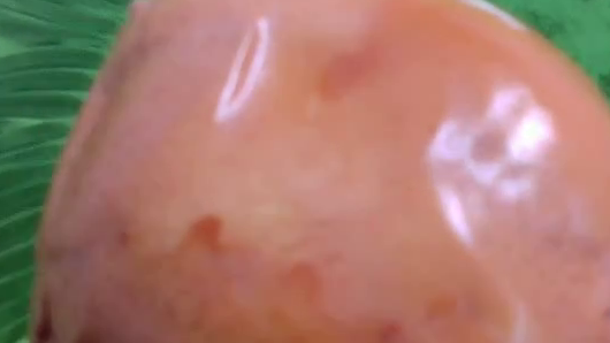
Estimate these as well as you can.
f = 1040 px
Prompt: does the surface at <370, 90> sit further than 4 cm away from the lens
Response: yep

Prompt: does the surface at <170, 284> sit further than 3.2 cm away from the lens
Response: yep

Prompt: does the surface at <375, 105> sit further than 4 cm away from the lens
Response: yep

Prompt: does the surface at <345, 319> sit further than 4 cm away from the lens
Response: yep

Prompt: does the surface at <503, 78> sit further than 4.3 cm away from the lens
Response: yep

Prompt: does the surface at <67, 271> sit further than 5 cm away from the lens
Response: yep

